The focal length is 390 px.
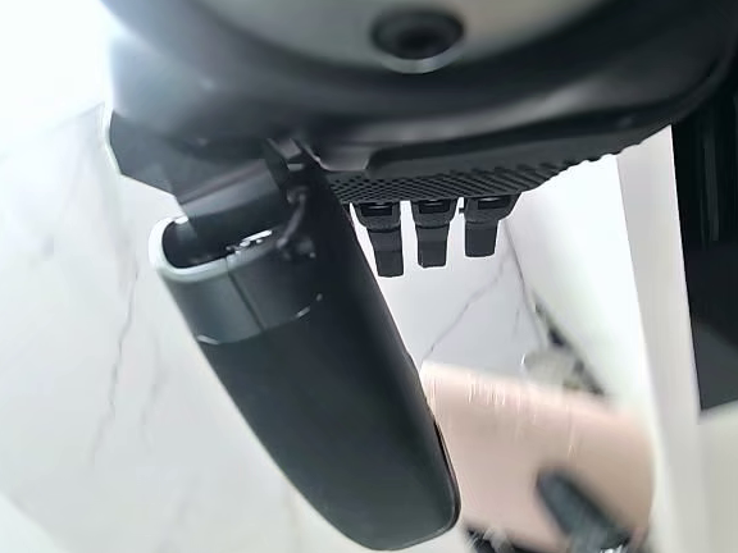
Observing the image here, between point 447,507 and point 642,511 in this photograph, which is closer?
point 447,507

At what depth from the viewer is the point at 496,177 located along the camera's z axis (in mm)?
73

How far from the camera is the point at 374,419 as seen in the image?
0.226 feet

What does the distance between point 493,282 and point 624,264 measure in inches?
21.29

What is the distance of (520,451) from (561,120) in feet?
0.63

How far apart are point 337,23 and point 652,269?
35.2 centimetres

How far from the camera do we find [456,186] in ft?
0.27

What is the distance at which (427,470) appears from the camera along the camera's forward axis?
7.9 centimetres

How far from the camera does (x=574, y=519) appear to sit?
0.19m

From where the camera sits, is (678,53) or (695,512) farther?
(695,512)

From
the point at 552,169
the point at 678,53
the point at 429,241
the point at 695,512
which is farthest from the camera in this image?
the point at 695,512

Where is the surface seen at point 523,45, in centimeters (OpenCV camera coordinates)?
(1.7, -2.6, 4.5)

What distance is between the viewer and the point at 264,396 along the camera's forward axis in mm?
65

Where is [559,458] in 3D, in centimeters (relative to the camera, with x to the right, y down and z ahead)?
(9.9, 9.5, 19.4)

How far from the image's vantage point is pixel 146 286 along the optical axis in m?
0.83

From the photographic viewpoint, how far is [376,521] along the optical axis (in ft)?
0.27

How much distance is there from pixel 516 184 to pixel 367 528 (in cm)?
8.0
